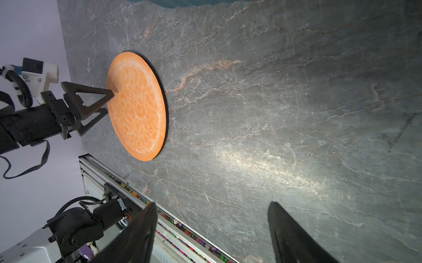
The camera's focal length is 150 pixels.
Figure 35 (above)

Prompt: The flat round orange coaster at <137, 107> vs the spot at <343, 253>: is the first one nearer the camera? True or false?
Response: False

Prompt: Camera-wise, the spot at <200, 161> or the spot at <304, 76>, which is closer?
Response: The spot at <304, 76>

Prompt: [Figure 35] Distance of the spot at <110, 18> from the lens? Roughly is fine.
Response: 31 centimeters

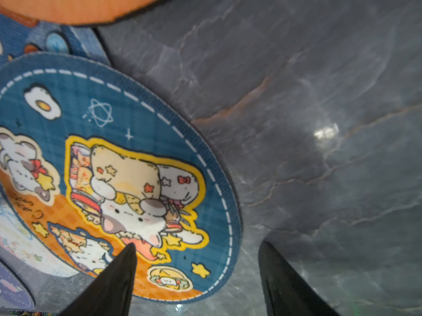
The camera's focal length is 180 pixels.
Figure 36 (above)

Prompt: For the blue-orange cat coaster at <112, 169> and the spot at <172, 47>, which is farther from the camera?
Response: The blue-orange cat coaster at <112, 169>

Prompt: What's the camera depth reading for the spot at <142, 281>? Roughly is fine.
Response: 14 centimeters

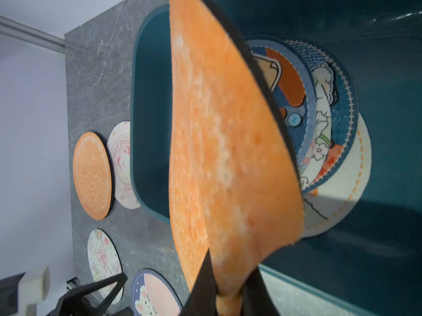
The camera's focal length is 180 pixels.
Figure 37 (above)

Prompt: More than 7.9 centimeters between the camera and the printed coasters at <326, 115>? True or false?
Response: True

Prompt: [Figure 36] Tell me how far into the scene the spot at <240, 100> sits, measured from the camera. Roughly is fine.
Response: 7 centimeters

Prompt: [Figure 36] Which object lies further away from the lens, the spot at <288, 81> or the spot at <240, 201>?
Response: The spot at <240, 201>

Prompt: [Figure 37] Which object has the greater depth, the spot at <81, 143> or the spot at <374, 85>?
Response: The spot at <81, 143>

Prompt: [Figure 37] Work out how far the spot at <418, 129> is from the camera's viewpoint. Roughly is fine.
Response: 14 centimeters

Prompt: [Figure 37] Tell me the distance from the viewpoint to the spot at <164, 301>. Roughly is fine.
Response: 36 centimeters

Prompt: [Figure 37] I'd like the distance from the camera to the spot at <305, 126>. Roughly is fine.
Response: 17 centimeters

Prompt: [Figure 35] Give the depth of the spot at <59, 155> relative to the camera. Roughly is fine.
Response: 54 centimeters

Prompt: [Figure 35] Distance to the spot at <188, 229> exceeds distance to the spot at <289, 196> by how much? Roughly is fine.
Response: 13 centimeters

